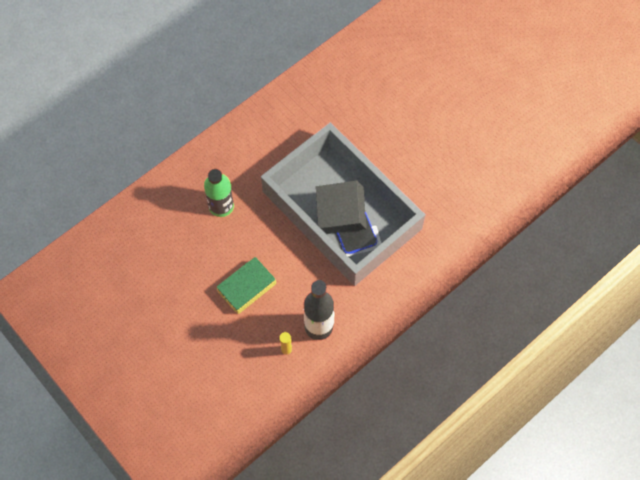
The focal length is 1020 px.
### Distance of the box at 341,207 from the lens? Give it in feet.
7.0

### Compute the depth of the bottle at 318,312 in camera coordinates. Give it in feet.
6.5

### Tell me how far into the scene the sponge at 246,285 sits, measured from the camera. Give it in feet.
7.0

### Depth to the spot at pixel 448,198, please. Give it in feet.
7.3

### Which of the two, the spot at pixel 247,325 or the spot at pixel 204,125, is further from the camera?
spot at pixel 204,125

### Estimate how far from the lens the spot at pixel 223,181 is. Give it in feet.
6.9

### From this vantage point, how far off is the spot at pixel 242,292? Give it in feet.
7.0

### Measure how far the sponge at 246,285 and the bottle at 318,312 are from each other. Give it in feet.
0.7

